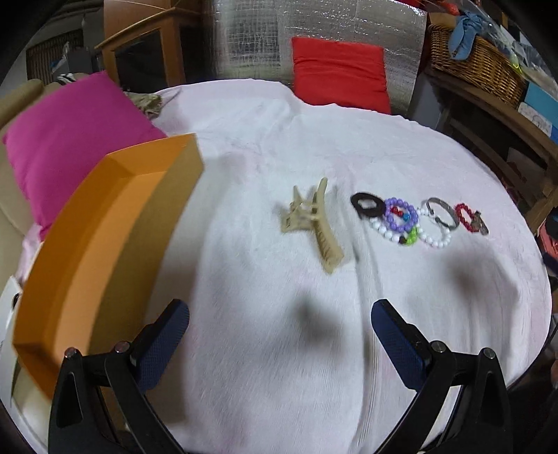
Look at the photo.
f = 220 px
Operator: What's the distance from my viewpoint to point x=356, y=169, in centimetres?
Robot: 30.8 cm
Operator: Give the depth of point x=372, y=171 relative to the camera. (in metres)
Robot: 0.306 m
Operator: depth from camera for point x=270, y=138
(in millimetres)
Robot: 384 mm
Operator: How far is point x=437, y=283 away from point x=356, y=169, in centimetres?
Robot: 20.7 cm
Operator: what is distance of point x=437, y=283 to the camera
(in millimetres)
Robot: 188 mm
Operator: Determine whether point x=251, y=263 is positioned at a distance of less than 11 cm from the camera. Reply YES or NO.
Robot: NO
